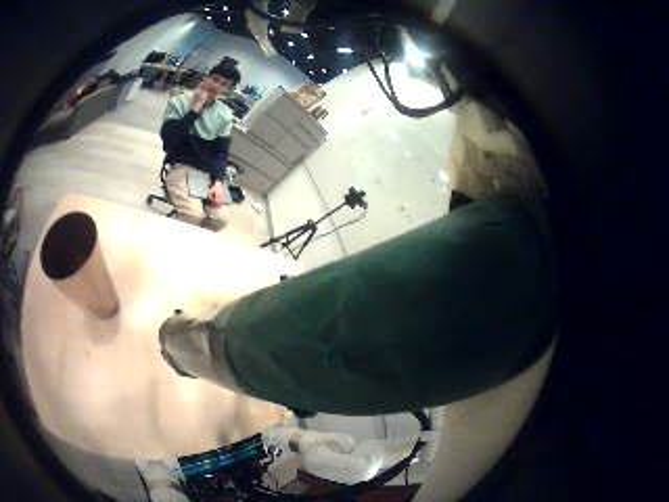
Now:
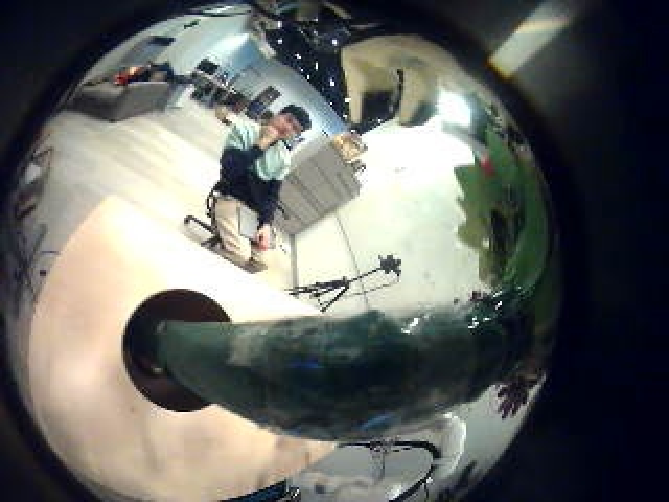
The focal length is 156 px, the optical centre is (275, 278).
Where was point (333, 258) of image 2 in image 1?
[305, 207]
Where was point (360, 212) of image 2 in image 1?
[328, 157]
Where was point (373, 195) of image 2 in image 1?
[339, 139]
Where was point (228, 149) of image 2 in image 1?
[166, 122]
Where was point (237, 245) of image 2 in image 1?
[188, 207]
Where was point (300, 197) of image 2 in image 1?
[263, 154]
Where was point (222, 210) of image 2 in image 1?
[171, 178]
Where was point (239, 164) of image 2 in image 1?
[177, 132]
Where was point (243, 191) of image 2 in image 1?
[191, 156]
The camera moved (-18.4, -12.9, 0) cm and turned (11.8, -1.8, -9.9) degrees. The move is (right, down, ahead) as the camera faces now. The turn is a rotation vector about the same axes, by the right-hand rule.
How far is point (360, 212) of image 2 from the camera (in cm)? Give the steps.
In image 1: (328, 157)
Lens distortion: too large to triangulate
Estimated depth ≈ 171.1 cm
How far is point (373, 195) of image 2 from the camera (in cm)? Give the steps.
In image 1: (339, 139)
Lens distortion: too large to triangulate
Estimated depth ≈ 165.0 cm
